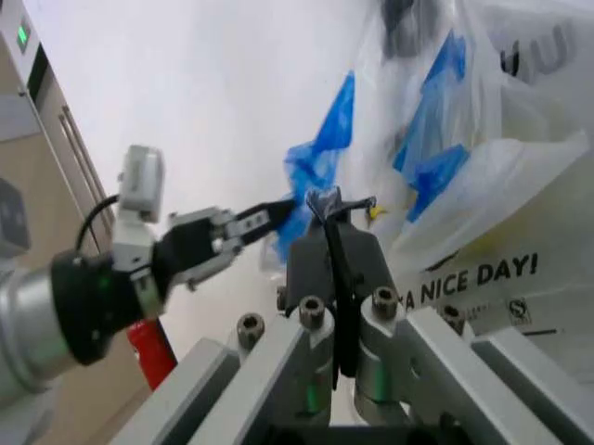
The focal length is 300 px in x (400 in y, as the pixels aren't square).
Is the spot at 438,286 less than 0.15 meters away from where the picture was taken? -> no
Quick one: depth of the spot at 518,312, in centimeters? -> 32.6 centimeters
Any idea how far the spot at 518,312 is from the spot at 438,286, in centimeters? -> 8.1 centimeters
